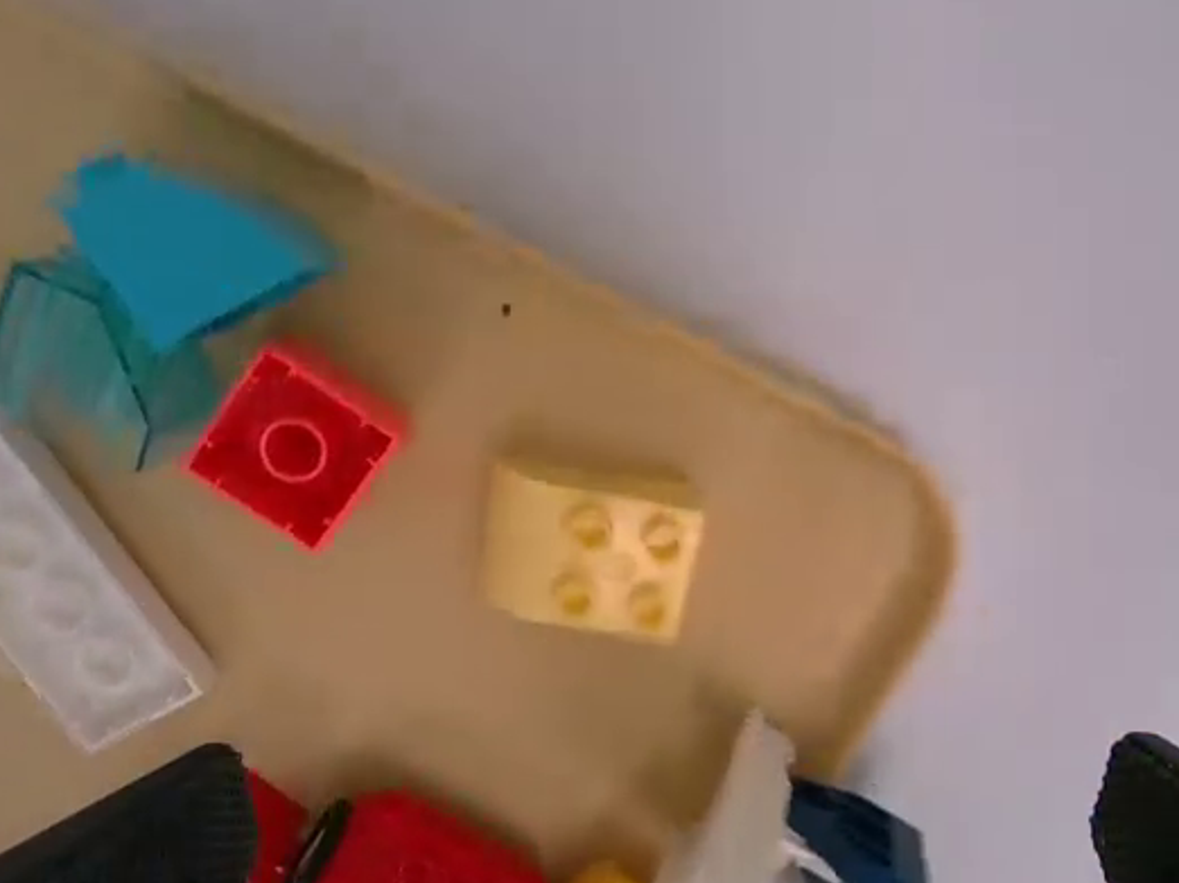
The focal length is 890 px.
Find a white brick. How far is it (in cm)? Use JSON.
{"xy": [57, 574], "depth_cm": 19.7}
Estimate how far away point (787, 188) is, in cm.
19.9
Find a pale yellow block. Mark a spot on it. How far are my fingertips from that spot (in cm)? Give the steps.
Where the fingertips would meet: pixel (678, 789), depth ≈ 9.5 cm
Pale yellow block: pixel (592, 554), depth ≈ 19.8 cm
Ahead = object depth - fingertip depth = 19.8 - 9.5 = 10.3 cm
Right of the fingertips ≈ -1.9 cm
Down from the fingertips ≈ -1.5 cm
Total distance = √(ahead² + right² + down²) = √(10.3² + (-1.9)² + (-1.5)²) = 10.6 cm
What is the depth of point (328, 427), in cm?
18.4
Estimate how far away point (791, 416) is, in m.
0.211
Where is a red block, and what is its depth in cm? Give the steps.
Location: (299, 446)
Opposite edges: (227, 399), (362, 489)
Apparent size = √((362 - 227)² + (489 - 399)²) = 162 px
Actual size ≈ 3.2 cm
Depth = focal length × actual size / apparent size = 890 × 3.2 / 162 = 17.6 cm
